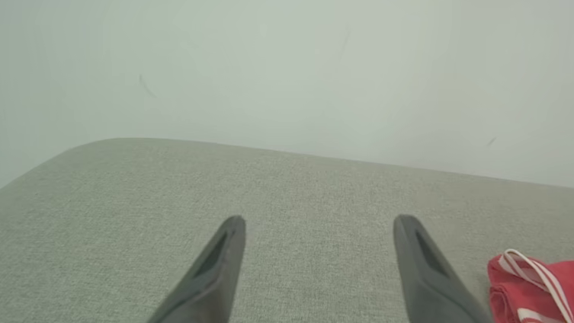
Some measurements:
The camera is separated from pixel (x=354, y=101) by sixty-two centimetres.
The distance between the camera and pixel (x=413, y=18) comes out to fifty-seven centimetres.
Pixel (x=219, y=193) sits thirty-six centimetres from the camera.
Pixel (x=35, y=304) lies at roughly twenty-three centimetres from the camera.
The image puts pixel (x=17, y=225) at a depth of thirty-one centimetres.
